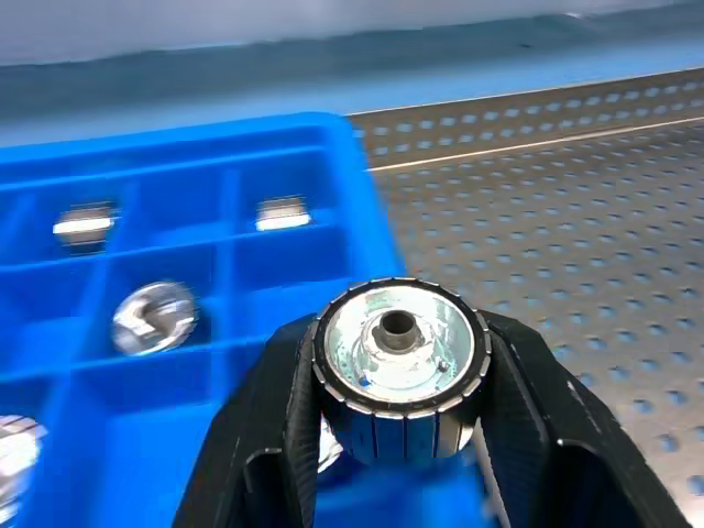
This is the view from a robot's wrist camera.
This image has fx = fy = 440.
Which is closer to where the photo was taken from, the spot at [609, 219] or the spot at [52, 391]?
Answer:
Looks like the spot at [52, 391].
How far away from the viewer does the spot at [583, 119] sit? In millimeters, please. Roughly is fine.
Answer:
It's about 322 millimeters away.
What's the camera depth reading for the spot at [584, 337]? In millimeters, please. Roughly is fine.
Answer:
About 206 millimeters.
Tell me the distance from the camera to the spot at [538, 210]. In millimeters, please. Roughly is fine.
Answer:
Depth: 270 millimeters.
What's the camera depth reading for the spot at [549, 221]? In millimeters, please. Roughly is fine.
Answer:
I'd estimate 263 millimeters.
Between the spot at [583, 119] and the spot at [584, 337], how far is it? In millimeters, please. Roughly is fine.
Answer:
195 millimeters or so.
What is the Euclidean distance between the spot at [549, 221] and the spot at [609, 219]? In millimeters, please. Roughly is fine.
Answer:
I get 37 millimeters.
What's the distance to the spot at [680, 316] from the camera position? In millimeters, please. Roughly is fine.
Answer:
211 millimeters or so.
